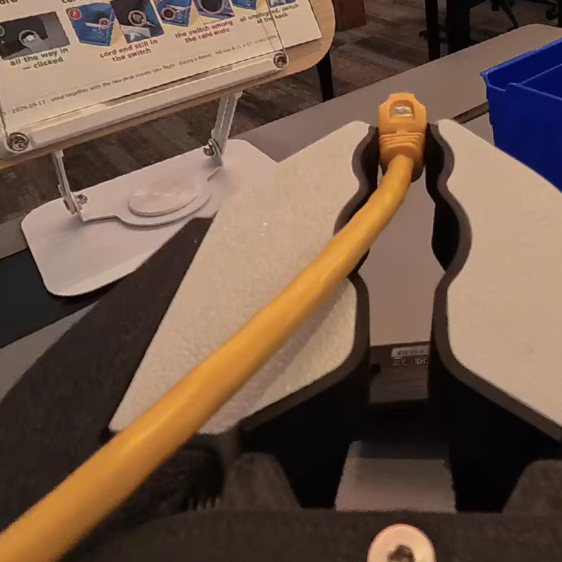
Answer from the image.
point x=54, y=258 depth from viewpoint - 0.54 m
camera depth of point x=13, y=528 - 0.06 m
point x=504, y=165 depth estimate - 0.10 m
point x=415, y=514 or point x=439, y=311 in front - point x=415, y=514
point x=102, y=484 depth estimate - 0.07 m
